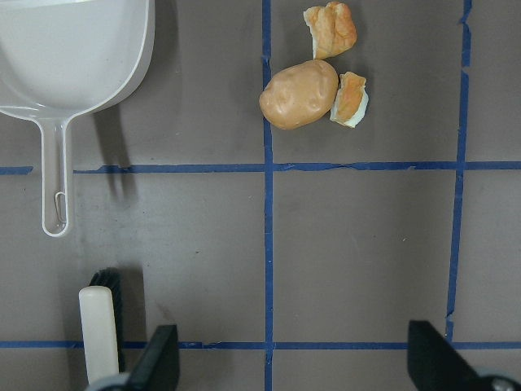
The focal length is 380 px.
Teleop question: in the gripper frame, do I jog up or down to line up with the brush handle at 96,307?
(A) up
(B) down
B
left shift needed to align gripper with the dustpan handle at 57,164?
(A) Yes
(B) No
A
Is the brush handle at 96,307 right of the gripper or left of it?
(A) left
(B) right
A
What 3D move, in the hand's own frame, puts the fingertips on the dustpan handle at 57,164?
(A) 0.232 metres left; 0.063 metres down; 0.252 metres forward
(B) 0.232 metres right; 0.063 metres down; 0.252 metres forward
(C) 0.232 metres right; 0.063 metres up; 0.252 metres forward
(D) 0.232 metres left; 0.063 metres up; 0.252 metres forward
D
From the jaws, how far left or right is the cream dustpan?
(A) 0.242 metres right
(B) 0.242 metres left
B
